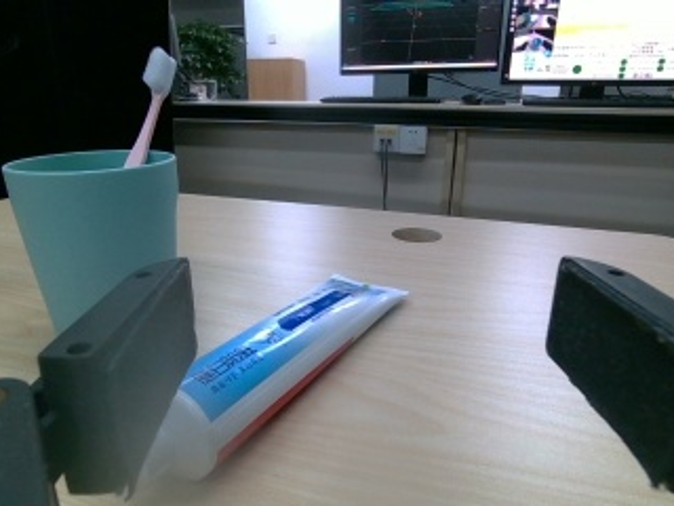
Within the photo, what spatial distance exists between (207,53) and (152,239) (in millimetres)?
2223

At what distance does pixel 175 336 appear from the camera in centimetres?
8.8

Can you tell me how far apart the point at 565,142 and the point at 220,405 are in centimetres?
143.2

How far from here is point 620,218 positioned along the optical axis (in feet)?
4.487

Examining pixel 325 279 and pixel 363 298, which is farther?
pixel 325 279

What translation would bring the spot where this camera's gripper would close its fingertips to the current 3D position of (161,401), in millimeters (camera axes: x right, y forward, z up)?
(-39, -32, -20)

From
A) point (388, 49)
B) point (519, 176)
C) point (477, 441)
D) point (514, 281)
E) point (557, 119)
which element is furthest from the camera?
point (388, 49)

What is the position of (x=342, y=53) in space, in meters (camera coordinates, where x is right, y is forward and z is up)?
(0.020, 1.799, 0.784)

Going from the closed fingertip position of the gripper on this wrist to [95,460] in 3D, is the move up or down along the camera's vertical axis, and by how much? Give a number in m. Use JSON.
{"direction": "down", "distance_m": 0.023}

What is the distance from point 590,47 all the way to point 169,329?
69.24 inches

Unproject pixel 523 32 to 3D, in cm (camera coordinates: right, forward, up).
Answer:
(62.9, 154.2, 74.4)

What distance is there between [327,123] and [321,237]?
1.099m

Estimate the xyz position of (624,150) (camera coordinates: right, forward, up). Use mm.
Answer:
(820, 1305, 291)

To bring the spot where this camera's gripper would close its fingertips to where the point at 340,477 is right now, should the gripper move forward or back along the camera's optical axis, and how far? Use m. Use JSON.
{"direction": "forward", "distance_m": 0.058}

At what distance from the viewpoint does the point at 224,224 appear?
0.492 meters

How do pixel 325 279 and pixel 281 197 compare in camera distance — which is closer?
pixel 325 279

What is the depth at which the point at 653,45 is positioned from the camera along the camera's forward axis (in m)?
1.398

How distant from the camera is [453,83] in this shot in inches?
69.39

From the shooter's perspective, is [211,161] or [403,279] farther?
[211,161]

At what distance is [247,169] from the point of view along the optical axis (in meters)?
1.674

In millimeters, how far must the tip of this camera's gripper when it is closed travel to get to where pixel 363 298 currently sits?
167

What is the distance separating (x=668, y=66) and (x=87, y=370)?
5.910 feet

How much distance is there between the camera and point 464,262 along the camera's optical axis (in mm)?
386

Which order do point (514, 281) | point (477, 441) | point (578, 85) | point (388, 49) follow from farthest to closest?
point (388, 49) → point (578, 85) → point (514, 281) → point (477, 441)

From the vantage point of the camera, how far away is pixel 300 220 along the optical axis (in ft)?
1.660

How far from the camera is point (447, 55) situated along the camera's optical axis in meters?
1.672

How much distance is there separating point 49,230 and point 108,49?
4.253 ft
